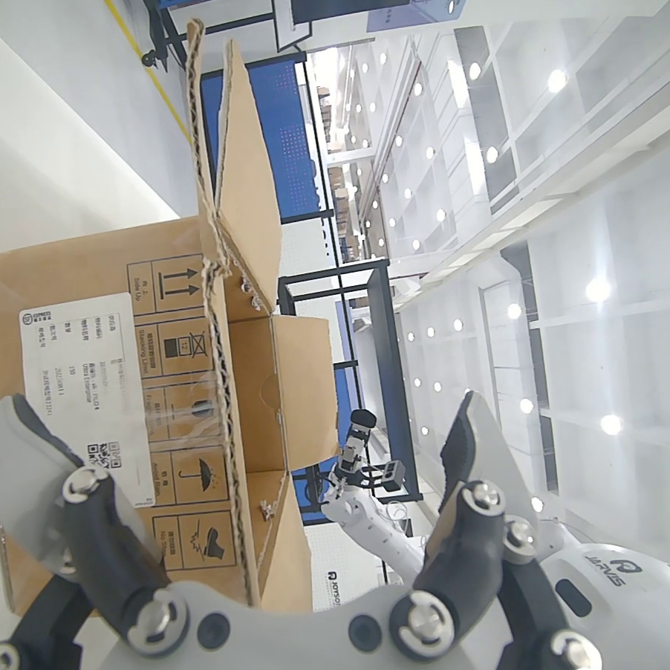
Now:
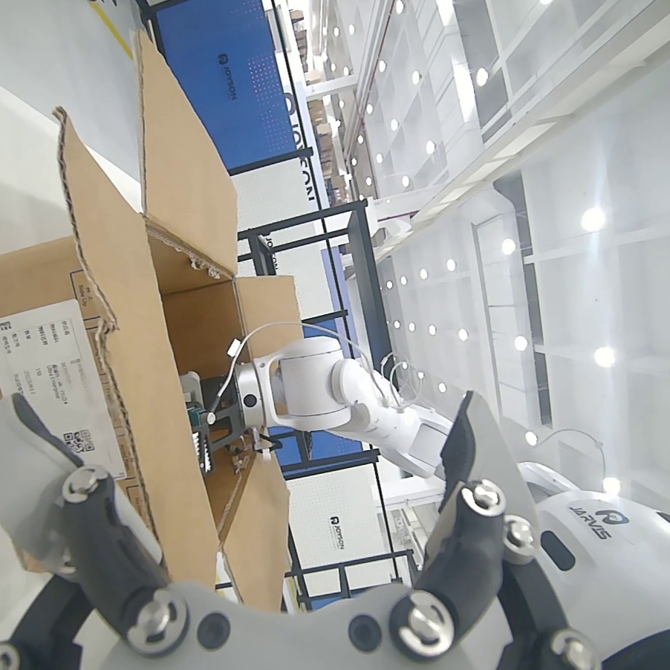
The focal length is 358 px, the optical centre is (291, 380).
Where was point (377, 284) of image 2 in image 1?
[394, 337]
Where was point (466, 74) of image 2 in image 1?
[477, 152]
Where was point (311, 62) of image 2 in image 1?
[333, 133]
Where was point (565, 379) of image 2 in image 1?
[571, 444]
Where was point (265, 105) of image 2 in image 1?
[293, 169]
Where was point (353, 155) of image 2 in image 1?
[367, 218]
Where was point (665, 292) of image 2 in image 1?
[669, 362]
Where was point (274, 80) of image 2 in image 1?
[302, 148]
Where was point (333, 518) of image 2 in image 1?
[331, 573]
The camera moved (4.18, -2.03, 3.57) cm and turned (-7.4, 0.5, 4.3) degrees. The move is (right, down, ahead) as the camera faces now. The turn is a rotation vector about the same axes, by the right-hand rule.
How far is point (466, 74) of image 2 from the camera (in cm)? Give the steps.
Same point in image 1: (477, 152)
Lens distortion: too large to triangulate
Depth by eye ≈ 428.0 cm
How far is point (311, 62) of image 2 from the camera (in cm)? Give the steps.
Same point in image 1: (333, 133)
Lens distortion: too large to triangulate
Depth by eye ≈ 536.6 cm
